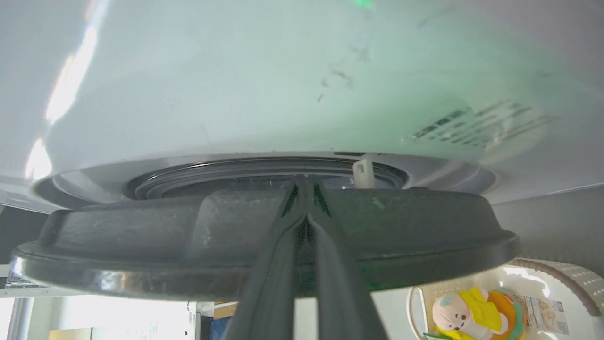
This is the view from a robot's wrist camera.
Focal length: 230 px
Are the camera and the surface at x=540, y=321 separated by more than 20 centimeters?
Yes

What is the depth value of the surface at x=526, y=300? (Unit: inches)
15.0 inches

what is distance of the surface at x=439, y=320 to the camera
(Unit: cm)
40.2 centimeters

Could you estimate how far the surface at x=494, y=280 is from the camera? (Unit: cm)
42.5 centimeters

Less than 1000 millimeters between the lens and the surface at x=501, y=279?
Yes

